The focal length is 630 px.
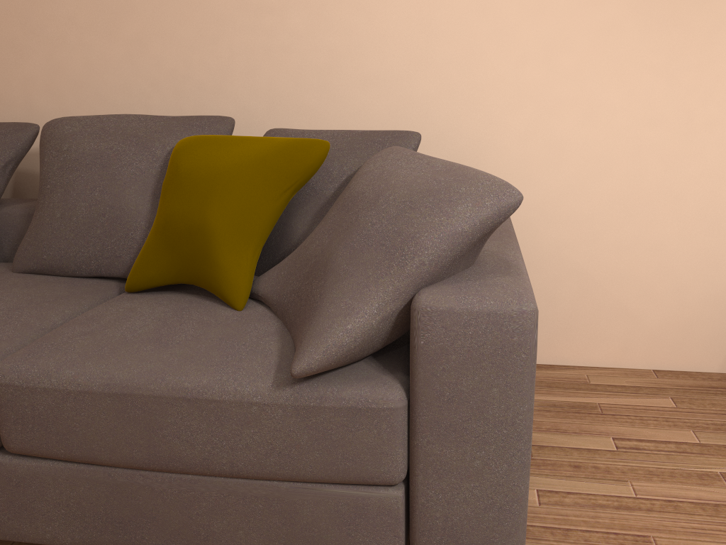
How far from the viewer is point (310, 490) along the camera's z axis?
1446 millimetres

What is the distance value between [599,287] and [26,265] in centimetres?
225

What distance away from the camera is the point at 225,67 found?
267 centimetres

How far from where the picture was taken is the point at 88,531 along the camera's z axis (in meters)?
1.59

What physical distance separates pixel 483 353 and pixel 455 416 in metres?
0.16

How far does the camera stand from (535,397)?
2488 millimetres

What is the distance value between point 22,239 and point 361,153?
1.49 meters

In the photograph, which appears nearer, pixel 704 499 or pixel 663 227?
pixel 704 499

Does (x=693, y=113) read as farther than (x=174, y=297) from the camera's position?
Yes

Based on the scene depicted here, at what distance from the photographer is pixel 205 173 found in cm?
187

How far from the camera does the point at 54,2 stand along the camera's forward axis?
2.71 m

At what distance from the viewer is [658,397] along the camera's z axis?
247cm

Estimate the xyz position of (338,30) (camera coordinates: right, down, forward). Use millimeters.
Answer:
(-99, -983, 2552)

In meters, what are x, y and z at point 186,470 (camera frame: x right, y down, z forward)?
(-0.42, 0.46, 1.48)

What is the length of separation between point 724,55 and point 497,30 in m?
0.85

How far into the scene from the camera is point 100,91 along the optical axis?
2.79 meters

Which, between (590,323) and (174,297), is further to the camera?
(590,323)

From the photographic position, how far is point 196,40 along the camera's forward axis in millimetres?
2659

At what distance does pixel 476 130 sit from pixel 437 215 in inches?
52.7

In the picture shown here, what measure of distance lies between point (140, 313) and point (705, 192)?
2.15 metres

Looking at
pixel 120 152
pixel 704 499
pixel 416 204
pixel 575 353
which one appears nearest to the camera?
pixel 416 204

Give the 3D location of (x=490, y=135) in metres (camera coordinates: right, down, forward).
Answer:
(0.52, -0.56, 2.56)

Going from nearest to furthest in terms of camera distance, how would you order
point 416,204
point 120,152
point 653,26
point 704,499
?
point 416,204 → point 704,499 → point 120,152 → point 653,26
